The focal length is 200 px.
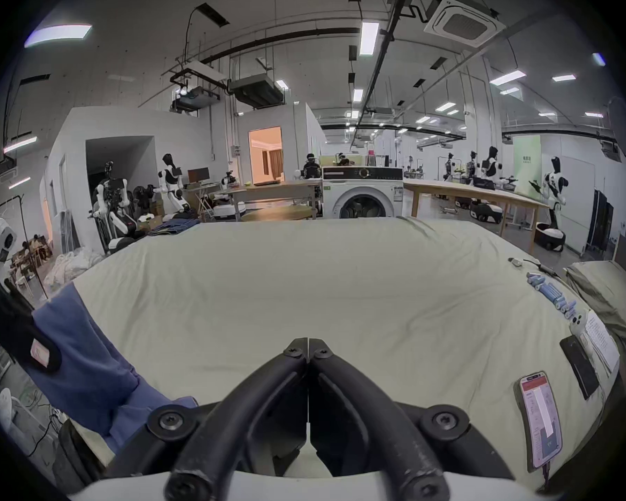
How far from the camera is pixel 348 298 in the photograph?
1.280 feet

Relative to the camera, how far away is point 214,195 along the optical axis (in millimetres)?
3671

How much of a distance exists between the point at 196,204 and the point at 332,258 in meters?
4.638

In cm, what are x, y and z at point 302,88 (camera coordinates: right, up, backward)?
(-36.5, 667.1, -639.4)

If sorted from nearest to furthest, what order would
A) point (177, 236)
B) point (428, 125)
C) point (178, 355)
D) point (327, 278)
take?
point (178, 355) < point (327, 278) < point (177, 236) < point (428, 125)

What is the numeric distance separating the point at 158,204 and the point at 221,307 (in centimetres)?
504.9

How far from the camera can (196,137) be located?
4621 mm

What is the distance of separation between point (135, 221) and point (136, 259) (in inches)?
96.29

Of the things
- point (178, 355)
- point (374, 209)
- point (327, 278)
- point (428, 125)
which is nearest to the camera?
point (178, 355)

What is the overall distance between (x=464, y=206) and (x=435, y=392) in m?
5.373

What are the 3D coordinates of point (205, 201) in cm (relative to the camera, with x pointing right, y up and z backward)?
(-245.9, 113.2, -402.2)

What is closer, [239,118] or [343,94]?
[239,118]

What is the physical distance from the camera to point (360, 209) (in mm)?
1417

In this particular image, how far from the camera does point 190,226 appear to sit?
3.394 feet

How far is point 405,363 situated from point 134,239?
3.340 metres

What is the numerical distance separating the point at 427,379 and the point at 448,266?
1.233 feet

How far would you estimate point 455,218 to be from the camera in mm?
3298

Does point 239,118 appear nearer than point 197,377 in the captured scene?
No

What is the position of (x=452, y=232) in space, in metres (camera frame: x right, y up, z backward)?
(0.617, 0.081, -0.735)

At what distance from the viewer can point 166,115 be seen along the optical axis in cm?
344.3

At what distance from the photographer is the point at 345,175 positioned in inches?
51.33

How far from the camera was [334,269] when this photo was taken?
0.504 m

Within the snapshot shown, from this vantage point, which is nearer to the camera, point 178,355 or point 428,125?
point 178,355
